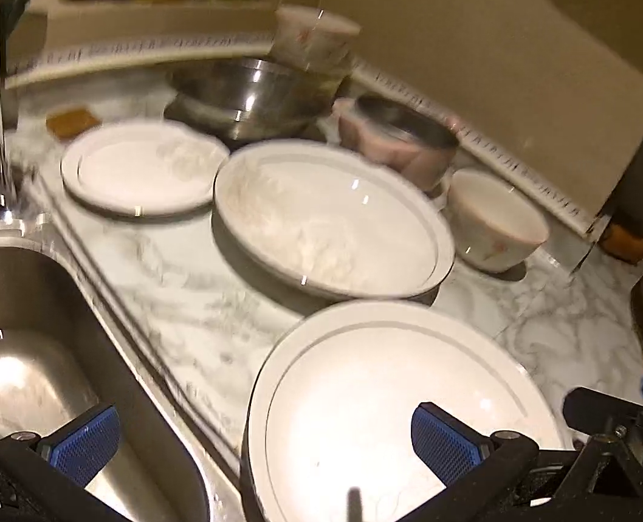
What's the camera's distance to the point at [98, 205]? -> roughly 32.6 centimeters
Between the point at [186, 22] and the point at [226, 305], which is nearer the lens? -> the point at [226, 305]
Is the point at [348, 375] out past 18 centimeters from the camera? Yes or no? -> yes
Can you see whether the point at [47, 155] or the point at [104, 369] is farther from the camera? -> the point at [47, 155]
From this vantage point, how far off is the point at [235, 285]? -> roughly 32.0 centimeters
If you stretched a string from the point at [104, 369] straight to the point at [348, 375], how long would it be? -> roughly 18.6 centimeters
